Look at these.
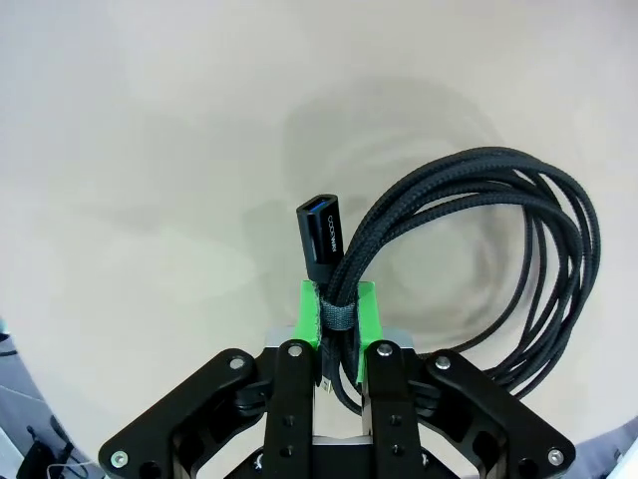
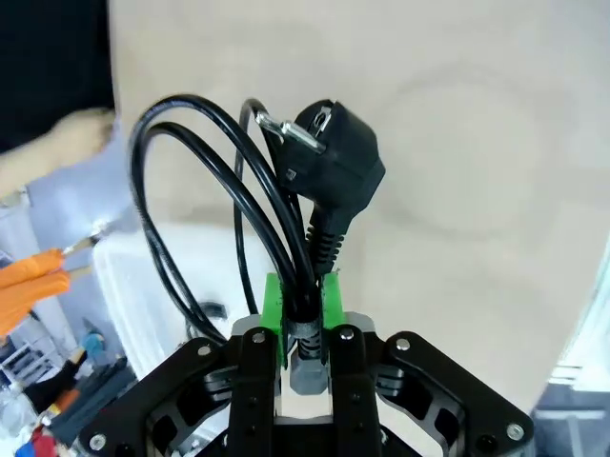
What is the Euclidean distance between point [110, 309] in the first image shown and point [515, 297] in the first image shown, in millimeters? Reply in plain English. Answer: approx 241mm
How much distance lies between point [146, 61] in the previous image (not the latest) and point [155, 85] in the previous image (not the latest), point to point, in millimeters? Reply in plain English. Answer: Just about 13mm.
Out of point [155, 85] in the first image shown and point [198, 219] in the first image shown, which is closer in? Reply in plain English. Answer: Point [155, 85] in the first image shown, I think.
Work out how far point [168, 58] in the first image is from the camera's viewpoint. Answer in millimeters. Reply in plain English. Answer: I'd say 140mm.
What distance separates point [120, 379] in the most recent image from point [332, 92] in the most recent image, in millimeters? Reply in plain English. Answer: Straight line: 2921mm.
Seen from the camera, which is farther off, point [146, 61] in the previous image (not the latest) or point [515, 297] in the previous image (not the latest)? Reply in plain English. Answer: Point [515, 297] in the previous image (not the latest) is more distant.
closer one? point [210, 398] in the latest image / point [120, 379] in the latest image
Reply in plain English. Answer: Point [210, 398] in the latest image is nearer.
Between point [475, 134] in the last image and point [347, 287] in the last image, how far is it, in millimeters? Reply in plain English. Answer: Estimated: 214mm.
